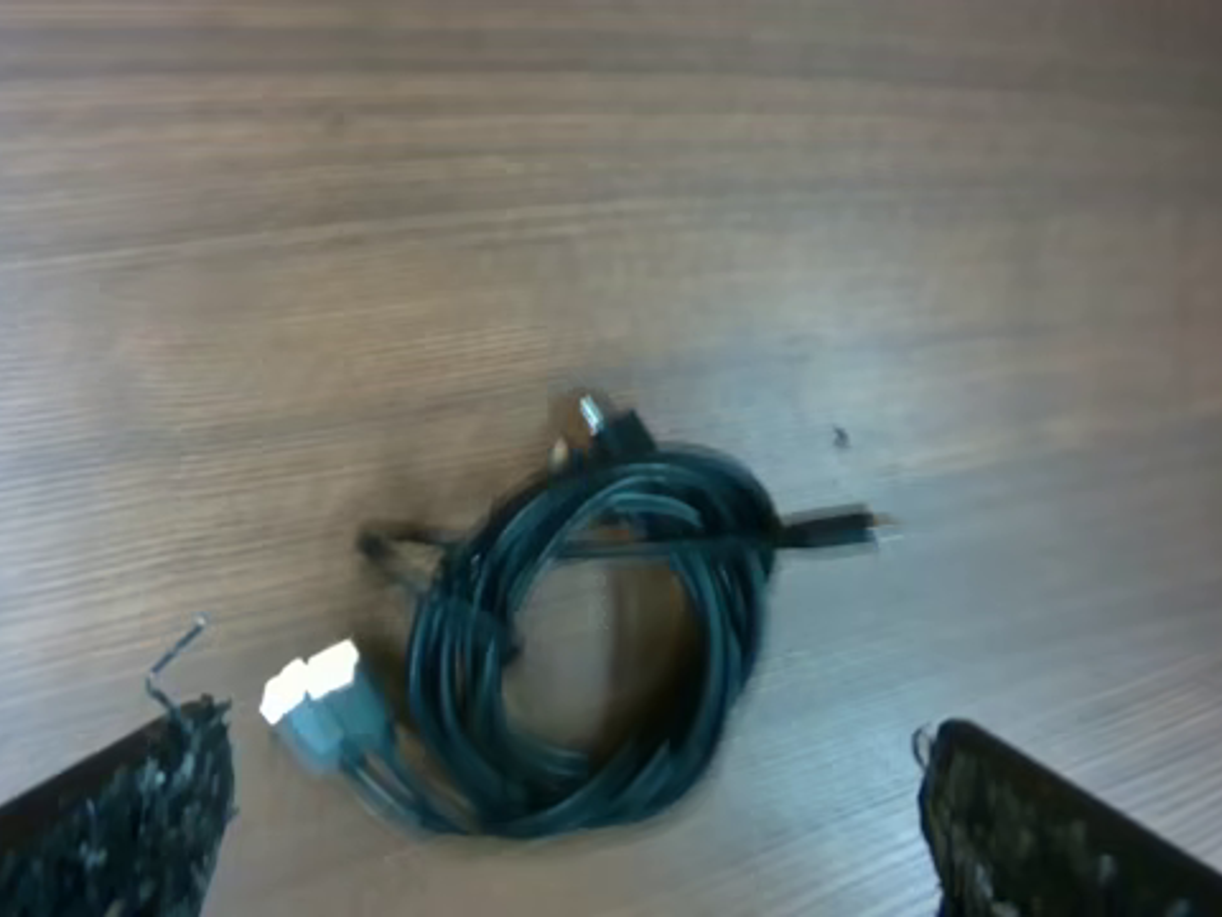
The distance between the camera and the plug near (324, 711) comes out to 0.228 m.
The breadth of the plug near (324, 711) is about 0.032 m.
